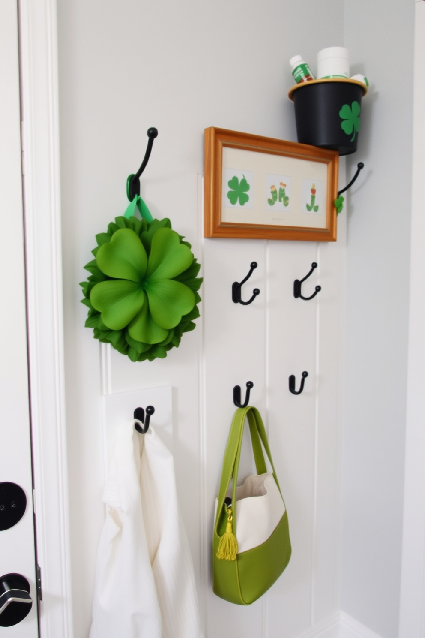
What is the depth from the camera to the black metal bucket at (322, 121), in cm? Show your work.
Edges: (288, 93), (366, 93)
Real size across the view ≈ 16.8 cm
Size in the image = 366 - 288 = 78 px
Focal length ≈ 500 px
Distance from the camera = focal length × real size / size in the image = 500 × 16.8 / 78 = 107.7 cm
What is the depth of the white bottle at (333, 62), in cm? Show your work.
Edges: (317, 62), (349, 62)
Real size across the view ≈ 6.8 cm
Size in the image = 349 - 317 = 32 px
Distance from the camera = focal length × real size / size in the image = 500 × 6.8 / 32 = 106.2 cm
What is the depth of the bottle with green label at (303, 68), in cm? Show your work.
Edges: (294, 56), (305, 81)
Real size across the view ≈ 6.1 cm
Size in the image = √((305 - 294)² + (81 - 56)²) = 27 px
Distance from the camera = focal length × real size / size in the image = 500 × 6.1 / 27 = 113.0 cm
